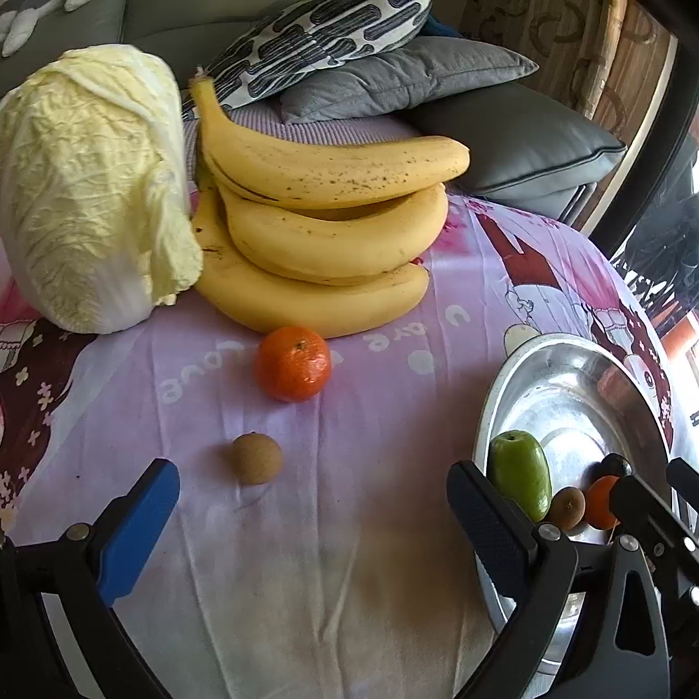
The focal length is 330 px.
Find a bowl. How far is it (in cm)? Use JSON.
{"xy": [580, 376], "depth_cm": 19.6}
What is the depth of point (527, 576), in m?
0.055
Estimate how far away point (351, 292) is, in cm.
19.3
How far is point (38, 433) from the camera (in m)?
0.150
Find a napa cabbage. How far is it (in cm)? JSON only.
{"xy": [93, 183], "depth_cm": 8.9}
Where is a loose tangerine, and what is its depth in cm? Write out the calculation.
Pixel: (293, 363)
Edges: (253, 364), (332, 364)
Apparent size = 332 - 253 = 79 px
True size ≈ 4.1 cm
Distance from the camera = focal length × true size / apparent size = 330 × 4.1 / 79 = 17.1 cm
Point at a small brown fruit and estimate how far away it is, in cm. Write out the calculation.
Pixel: (255, 457)
Edges: (247, 433), (263, 484)
Apparent size = √((263 - 247)² + (484 - 433)²) = 53 px
True size ≈ 2.5 cm
Distance from the camera = focal length × true size / apparent size = 330 × 2.5 / 53 = 15.6 cm
